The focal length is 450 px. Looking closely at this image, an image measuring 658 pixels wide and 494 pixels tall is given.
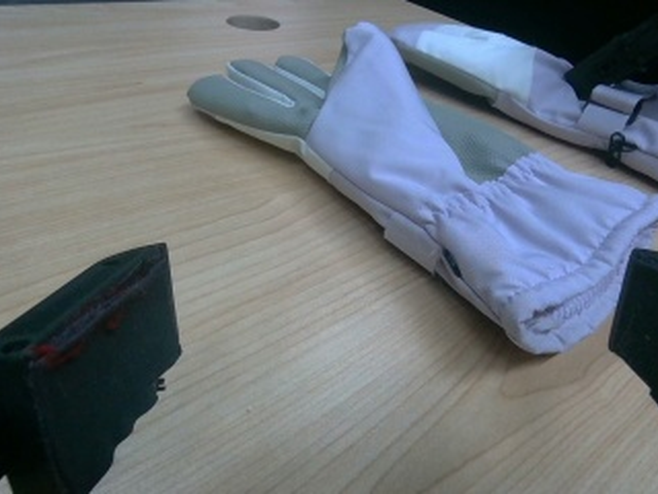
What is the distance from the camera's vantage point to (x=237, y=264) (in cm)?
17.9

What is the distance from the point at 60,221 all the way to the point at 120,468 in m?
0.112

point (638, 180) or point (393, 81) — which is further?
point (638, 180)

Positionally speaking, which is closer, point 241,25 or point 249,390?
point 249,390

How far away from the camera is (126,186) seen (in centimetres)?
21.1

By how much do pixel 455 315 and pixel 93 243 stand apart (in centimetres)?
14.4

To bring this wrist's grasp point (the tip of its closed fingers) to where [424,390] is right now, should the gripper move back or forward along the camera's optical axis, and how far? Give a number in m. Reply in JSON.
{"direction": "forward", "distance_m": 0.030}

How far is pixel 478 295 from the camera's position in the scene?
151 mm

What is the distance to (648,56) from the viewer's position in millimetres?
242

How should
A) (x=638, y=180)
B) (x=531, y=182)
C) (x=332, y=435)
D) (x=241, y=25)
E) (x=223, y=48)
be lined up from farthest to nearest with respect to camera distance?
(x=241, y=25) > (x=223, y=48) > (x=638, y=180) > (x=531, y=182) > (x=332, y=435)

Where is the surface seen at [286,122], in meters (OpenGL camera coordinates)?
(-0.021, 0.062, -0.225)

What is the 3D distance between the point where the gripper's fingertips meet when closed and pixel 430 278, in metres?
0.075

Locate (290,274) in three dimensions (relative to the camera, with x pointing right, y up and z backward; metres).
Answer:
(-0.015, -0.011, -0.177)

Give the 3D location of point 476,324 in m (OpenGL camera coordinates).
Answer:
(0.056, -0.029, -0.166)

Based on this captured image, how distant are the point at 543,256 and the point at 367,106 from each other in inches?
4.11

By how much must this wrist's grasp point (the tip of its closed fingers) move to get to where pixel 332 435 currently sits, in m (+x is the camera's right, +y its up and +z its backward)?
(-0.014, -0.047, -0.016)

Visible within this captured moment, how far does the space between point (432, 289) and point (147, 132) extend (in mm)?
177

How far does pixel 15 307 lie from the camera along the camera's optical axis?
0.153 meters

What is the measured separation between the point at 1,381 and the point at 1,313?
4.61 inches

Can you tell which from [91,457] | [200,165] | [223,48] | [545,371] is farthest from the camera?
[223,48]

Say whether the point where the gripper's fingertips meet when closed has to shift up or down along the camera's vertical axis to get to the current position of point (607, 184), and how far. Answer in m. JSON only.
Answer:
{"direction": "up", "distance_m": 0.033}

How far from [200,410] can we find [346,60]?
182 mm

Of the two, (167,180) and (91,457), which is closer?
(91,457)

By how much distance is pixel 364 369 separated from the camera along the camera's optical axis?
14.7 centimetres

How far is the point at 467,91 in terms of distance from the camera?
0.347 meters

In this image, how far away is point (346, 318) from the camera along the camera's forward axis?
16.3 cm

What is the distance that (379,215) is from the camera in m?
0.187
